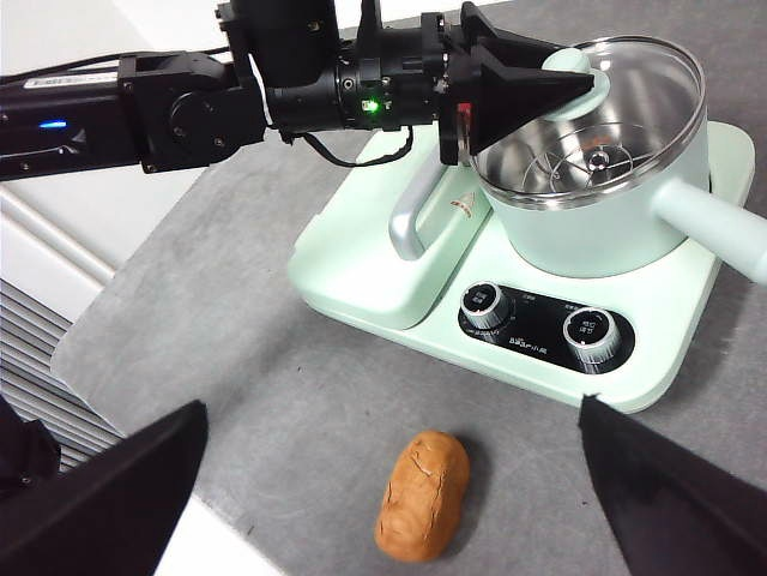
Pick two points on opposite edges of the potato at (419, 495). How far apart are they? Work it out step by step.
Actual size ~ 5.5 cm
Endpoints: (387, 486), (460, 507)
Size in pixels = sqrt((460 - 387)**2 + (507 - 486)**2) = 76 px
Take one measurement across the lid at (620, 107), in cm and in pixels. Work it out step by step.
Actual size ~ 14.1 cm
Endpoints: (529, 207), (677, 46)
Size in pixels = sqrt((677 - 529)**2 + (207 - 46)**2) = 219 px
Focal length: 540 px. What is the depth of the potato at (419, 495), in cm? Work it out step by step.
Distance from the camera = focal length * actual size / size in pixels = 540 * 5.5 / 76 = 39.1 cm
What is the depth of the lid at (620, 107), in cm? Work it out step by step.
Distance from the camera = focal length * actual size / size in pixels = 540 * 14.1 / 219 = 34.8 cm
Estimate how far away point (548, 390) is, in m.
0.372
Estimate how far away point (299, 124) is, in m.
0.343
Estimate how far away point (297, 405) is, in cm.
53.6
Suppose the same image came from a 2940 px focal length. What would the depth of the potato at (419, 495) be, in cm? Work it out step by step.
Distance from the camera = focal length * actual size / size in pixels = 2940 * 5.5 / 76 = 212.8 cm
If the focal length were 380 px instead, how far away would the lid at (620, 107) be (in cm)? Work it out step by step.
Distance from the camera = focal length * actual size / size in pixels = 380 * 14.1 / 219 = 24.5 cm
